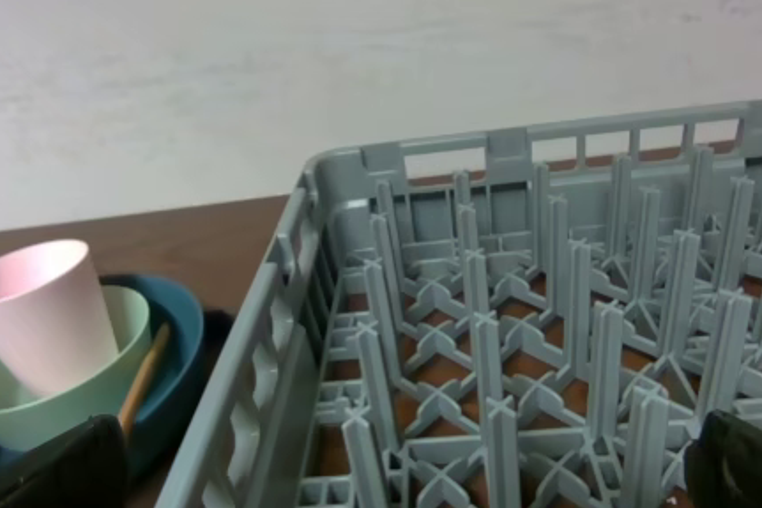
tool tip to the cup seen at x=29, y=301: 11.7in
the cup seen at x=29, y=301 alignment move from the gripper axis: left 8.1in, then down 3.2in
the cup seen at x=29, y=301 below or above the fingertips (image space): above
